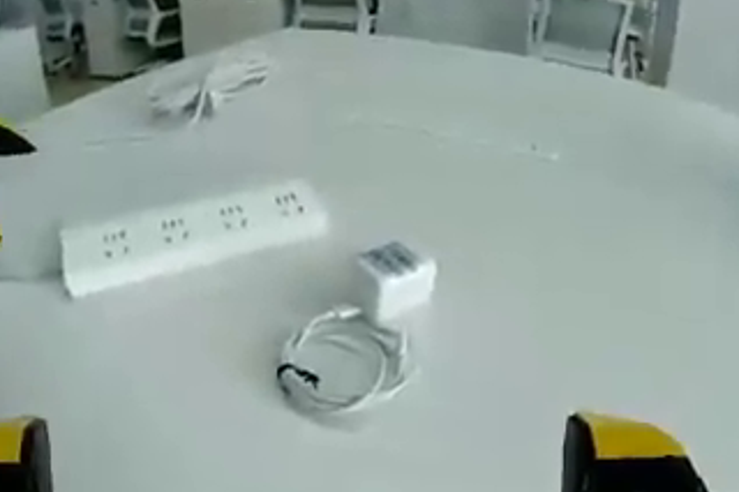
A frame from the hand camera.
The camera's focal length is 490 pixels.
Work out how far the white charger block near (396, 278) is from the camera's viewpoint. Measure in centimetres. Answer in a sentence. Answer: The distance from the camera to the white charger block near (396, 278) is 28.4 centimetres.
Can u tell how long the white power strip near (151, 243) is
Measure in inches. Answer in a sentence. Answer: The true length of the white power strip near (151, 243), not its pixel size, is 7.7 inches.
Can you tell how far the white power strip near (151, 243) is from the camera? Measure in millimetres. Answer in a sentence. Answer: The distance from the camera to the white power strip near (151, 243) is 335 millimetres.
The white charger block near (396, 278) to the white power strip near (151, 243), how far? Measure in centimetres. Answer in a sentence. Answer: The real-world distance between the white charger block near (396, 278) and the white power strip near (151, 243) is approximately 17.2 centimetres.
